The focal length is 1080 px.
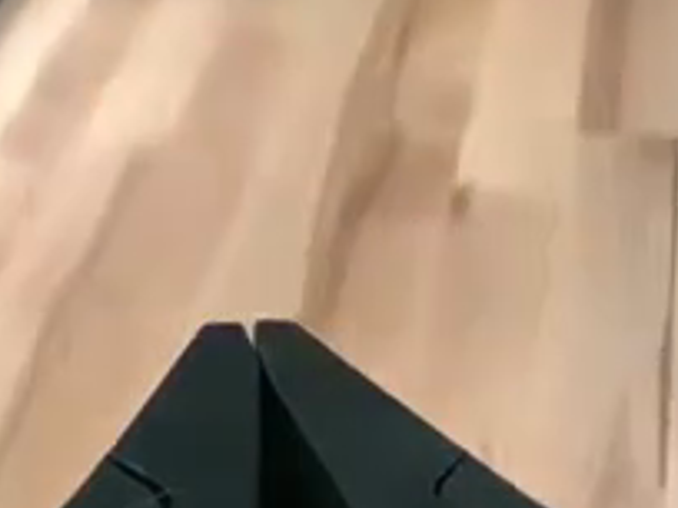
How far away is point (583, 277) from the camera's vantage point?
0.440 metres

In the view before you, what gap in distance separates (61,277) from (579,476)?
21.8 cm

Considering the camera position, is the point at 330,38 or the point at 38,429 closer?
the point at 38,429

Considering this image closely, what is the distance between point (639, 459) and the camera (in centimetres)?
38.7

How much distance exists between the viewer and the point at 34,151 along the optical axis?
505 millimetres

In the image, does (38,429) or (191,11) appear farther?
(191,11)

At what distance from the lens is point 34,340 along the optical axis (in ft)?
1.410

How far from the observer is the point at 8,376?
1.370 ft

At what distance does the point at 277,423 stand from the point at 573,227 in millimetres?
384

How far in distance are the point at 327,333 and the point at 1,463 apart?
0.438 ft

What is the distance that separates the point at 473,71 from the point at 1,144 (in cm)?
23.1

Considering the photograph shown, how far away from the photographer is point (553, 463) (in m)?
0.387

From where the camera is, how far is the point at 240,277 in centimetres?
44.7

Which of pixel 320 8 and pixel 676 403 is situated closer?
pixel 676 403

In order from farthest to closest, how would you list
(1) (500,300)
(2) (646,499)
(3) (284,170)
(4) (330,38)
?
1. (4) (330,38)
2. (3) (284,170)
3. (1) (500,300)
4. (2) (646,499)

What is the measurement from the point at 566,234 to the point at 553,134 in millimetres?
59

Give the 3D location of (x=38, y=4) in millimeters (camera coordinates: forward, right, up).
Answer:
(587, -171, 142)

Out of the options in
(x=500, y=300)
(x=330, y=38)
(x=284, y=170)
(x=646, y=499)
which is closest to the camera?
(x=646, y=499)

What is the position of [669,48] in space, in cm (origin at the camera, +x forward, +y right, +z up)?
(52.9, 15.1, 9.7)

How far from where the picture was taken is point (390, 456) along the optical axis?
0.256ft

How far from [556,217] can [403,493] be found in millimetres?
399

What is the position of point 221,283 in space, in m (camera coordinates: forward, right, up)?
(0.446, -0.050, -0.012)

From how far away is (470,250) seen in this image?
17.76 inches
